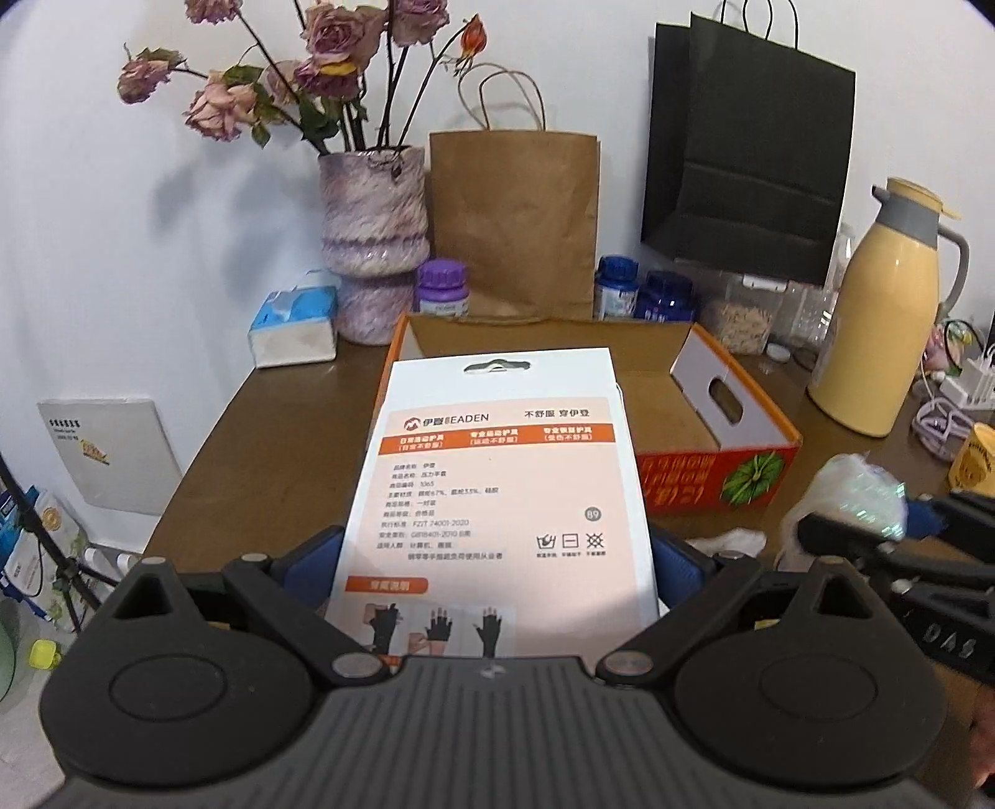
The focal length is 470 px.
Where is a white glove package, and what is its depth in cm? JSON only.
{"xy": [501, 498], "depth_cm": 13.6}
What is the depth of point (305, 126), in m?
0.392
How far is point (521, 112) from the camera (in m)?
0.499
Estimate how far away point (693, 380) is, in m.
0.472
